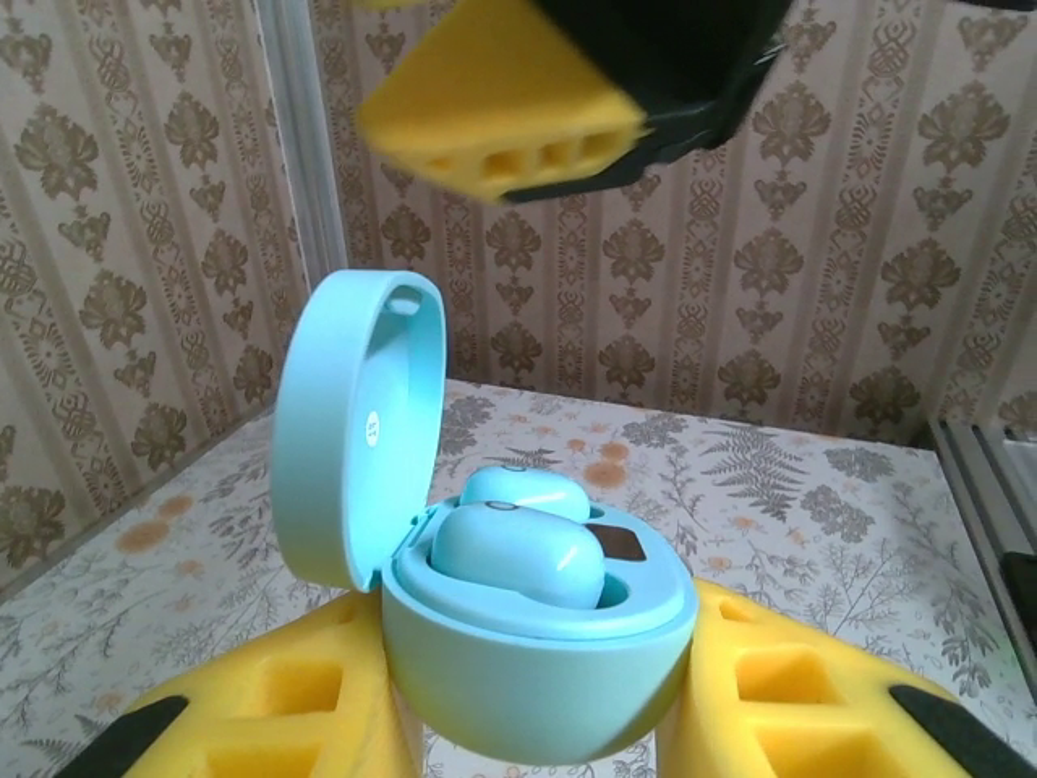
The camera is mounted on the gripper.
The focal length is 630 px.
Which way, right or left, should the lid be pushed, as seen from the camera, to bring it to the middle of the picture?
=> right
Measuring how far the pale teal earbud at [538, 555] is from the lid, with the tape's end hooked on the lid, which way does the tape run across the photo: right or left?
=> right
